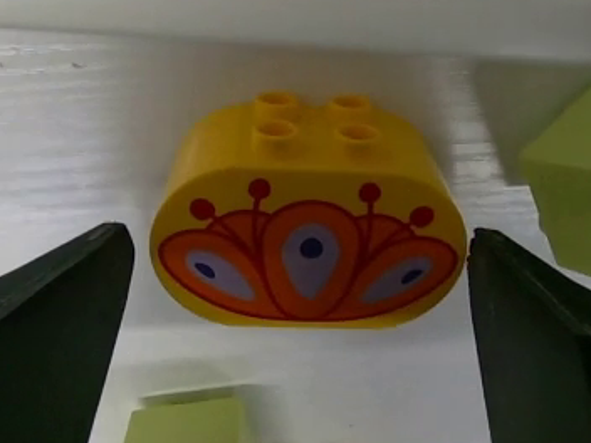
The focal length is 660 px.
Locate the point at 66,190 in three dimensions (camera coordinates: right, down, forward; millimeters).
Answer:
(-54, -8, 157)

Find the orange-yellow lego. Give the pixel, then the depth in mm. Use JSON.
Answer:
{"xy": [311, 232], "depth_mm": 129}

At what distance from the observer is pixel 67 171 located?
15.5 cm

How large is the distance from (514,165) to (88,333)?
102 millimetres

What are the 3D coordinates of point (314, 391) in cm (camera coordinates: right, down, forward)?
(0.6, 4.9, 19.3)

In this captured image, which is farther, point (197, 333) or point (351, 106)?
point (197, 333)

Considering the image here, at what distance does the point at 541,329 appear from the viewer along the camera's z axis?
0.094 metres

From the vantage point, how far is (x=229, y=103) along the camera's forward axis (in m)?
0.146

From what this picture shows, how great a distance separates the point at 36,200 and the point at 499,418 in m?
0.113

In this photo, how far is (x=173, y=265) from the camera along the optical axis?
0.435 feet

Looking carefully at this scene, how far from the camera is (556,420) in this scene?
0.088 meters

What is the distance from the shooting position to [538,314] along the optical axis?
95 millimetres

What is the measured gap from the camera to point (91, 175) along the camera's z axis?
155 millimetres

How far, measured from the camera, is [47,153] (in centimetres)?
15.2

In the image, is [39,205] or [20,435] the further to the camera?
[39,205]

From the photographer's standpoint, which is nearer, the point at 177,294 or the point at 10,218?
the point at 177,294

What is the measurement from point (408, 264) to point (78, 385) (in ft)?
0.219

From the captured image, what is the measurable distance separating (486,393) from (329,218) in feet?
0.150
